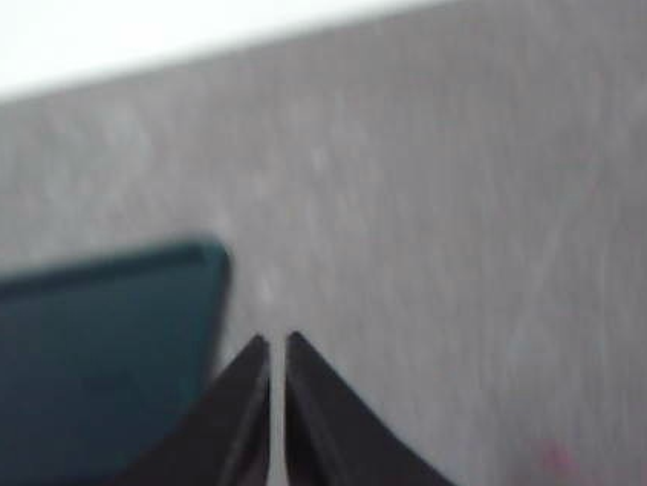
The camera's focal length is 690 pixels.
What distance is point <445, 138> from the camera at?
0.480 metres
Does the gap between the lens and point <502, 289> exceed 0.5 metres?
no
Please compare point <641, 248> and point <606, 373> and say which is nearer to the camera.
point <606, 373>
